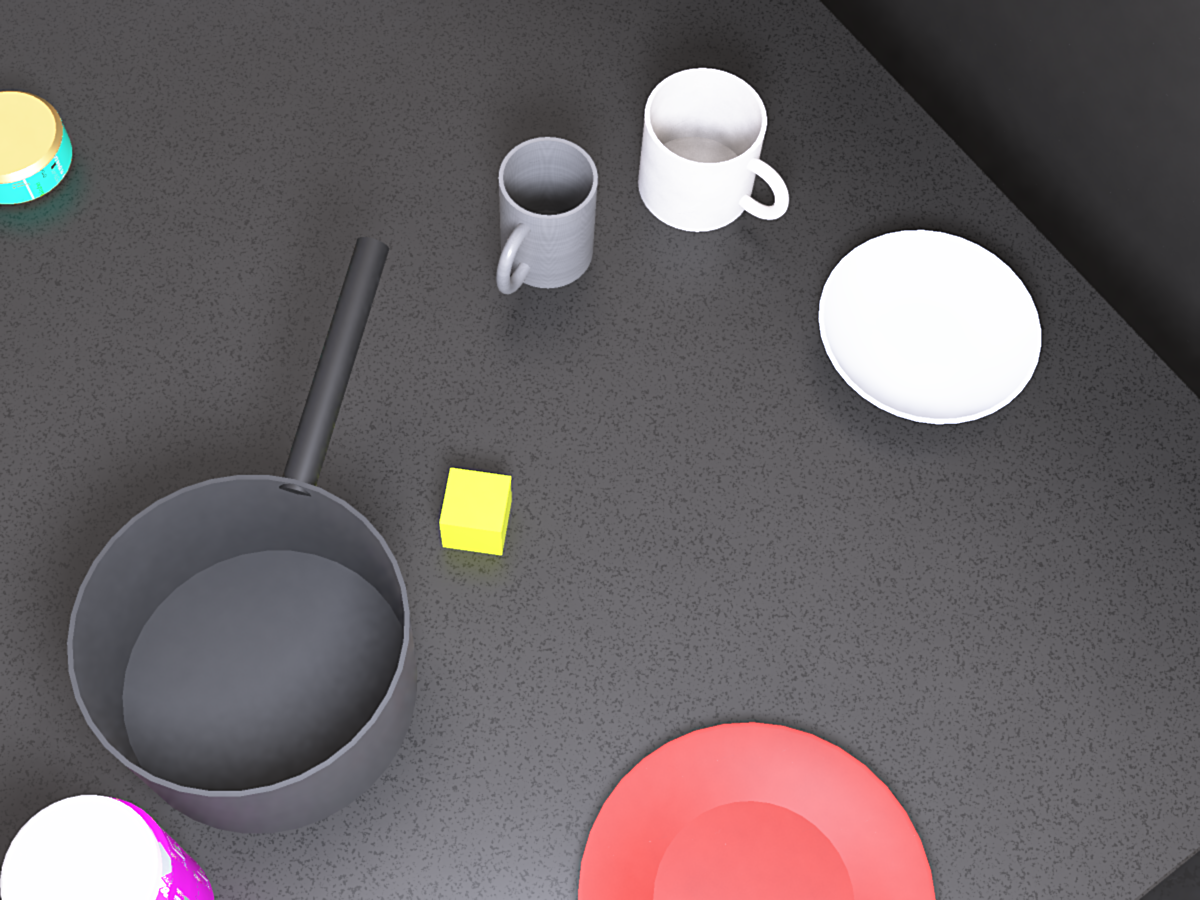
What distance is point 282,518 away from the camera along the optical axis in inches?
39.74

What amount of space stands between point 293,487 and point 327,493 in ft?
0.07

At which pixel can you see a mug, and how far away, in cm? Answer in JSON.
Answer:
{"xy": [706, 134], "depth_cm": 121.6}

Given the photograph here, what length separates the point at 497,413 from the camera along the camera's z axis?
3.651 ft

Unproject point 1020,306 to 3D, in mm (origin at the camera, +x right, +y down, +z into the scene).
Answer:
(309, -106, 1140)

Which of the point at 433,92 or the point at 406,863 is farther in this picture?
the point at 433,92

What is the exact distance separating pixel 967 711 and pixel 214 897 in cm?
49.9

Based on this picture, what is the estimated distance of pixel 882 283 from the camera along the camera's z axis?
116.3 centimetres

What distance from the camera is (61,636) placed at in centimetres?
102.9

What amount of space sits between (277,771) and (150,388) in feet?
0.98

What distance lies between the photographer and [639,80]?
4.092ft

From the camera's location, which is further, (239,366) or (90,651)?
(239,366)

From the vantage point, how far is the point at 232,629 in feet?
3.38

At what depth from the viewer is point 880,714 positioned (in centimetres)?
102.8

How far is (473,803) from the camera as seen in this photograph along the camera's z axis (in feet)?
3.25

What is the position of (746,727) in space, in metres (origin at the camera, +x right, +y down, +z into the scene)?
(0.095, 0.179, 1.000)

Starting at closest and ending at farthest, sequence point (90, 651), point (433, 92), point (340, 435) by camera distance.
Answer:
1. point (90, 651)
2. point (340, 435)
3. point (433, 92)

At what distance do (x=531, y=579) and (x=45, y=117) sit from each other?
0.51 meters
